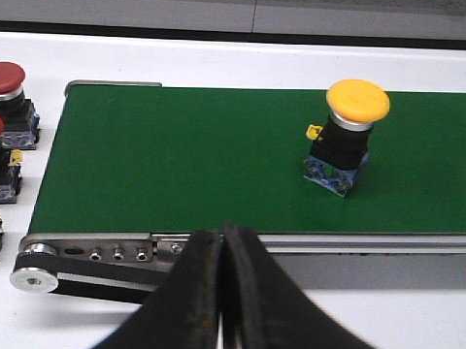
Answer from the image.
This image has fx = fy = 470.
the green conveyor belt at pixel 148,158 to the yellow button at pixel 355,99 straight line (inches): 6
